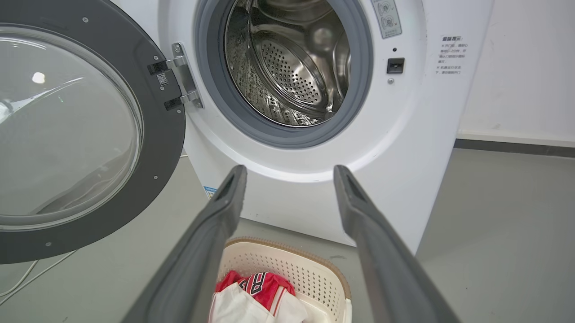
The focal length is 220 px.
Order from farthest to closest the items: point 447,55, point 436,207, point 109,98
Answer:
point 436,207 → point 109,98 → point 447,55

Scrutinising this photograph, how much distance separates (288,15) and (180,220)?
2.617 feet

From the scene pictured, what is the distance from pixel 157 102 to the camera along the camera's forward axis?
443 millimetres

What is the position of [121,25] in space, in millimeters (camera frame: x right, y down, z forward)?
(-277, -228, 366)

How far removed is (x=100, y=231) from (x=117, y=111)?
0.809ft

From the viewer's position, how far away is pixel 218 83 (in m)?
0.490

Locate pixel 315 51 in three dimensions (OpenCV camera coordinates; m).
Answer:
(0.101, -0.355, 0.728)

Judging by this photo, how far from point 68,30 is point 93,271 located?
28.52 inches

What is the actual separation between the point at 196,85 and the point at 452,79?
0.476 meters

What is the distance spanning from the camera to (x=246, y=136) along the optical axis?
0.531 metres

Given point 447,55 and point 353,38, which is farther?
point 353,38

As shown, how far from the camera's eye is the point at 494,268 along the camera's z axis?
52.1 centimetres

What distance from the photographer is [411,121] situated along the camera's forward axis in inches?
13.60

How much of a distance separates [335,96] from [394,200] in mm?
471

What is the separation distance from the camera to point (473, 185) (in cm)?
74.3

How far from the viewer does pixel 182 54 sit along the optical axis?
0.463m

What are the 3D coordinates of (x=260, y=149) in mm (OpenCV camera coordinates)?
(-60, -24, 535)

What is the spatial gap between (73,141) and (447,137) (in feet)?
2.032

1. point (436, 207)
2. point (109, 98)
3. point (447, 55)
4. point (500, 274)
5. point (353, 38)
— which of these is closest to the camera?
point (447, 55)

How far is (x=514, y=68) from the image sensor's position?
69.6 centimetres

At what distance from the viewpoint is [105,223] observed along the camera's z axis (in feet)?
1.439

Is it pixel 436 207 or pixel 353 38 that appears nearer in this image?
pixel 353 38

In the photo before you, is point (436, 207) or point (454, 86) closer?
point (454, 86)
